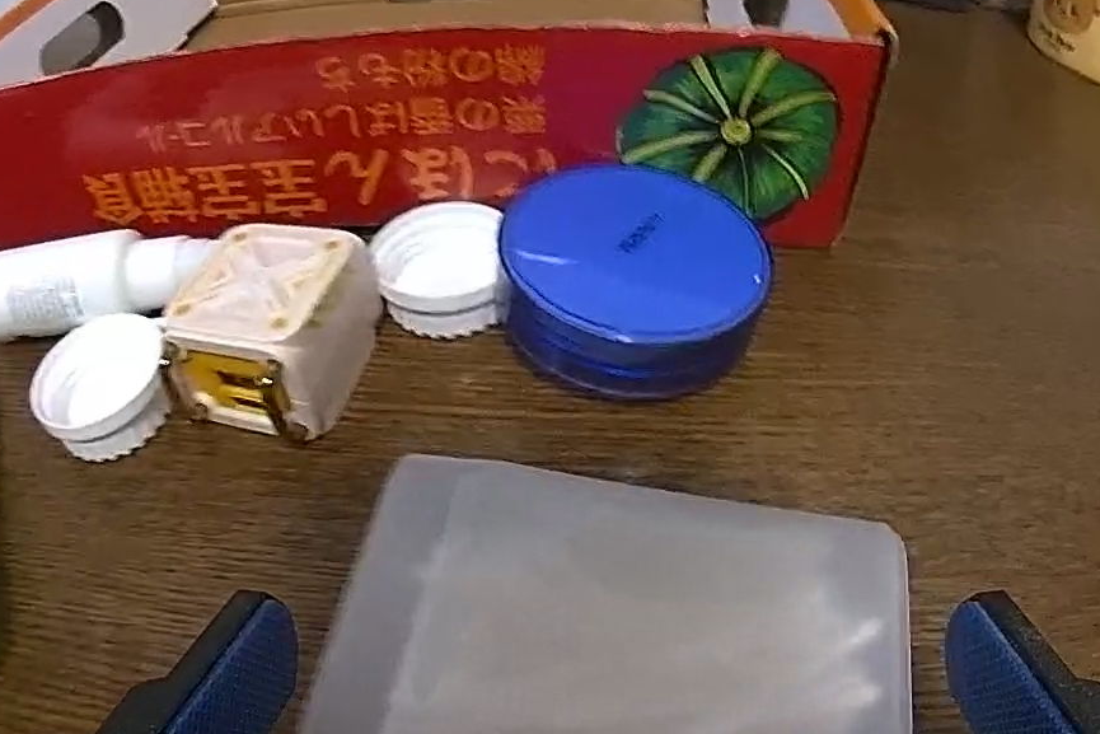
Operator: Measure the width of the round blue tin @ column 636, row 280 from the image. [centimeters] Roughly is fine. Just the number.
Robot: 6
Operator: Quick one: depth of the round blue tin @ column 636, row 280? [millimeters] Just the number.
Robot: 172
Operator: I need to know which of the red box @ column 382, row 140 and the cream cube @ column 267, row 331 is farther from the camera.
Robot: red box
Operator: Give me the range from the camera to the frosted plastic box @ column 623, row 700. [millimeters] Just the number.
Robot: 99
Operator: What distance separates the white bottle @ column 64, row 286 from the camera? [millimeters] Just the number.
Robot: 179
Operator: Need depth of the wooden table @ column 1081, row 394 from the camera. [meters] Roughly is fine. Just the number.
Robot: 0.19
